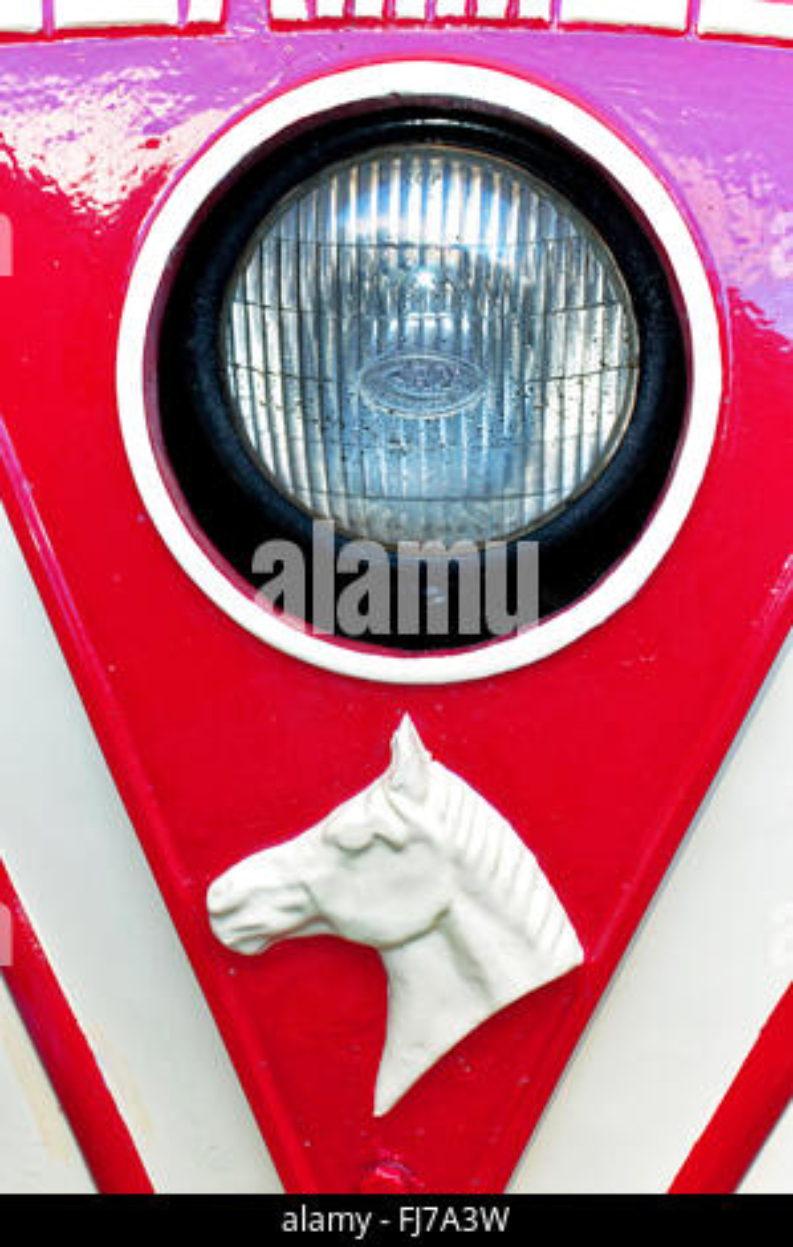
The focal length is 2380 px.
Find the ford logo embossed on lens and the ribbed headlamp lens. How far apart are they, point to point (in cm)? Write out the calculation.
Ford logo embossed on lens: pixel (423, 383), depth ≈ 86.6 cm
Ribbed headlamp lens: pixel (430, 346), depth ≈ 86.0 cm
Difference in the image plane ≈ 1.3 cm
Depth difference = 86.6 − 86.0 = 0.6 cm
Total distance = √(difference in the image plane² + depth difference²) = √(1.3² + 0.6²) = 1.4 cm
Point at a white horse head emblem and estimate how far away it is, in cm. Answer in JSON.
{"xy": [412, 906], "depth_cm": 89.7}
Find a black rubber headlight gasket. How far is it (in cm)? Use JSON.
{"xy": [234, 462], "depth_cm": 88.6}
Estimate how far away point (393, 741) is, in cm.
88.3
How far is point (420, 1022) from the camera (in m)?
0.912
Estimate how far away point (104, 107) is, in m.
0.863
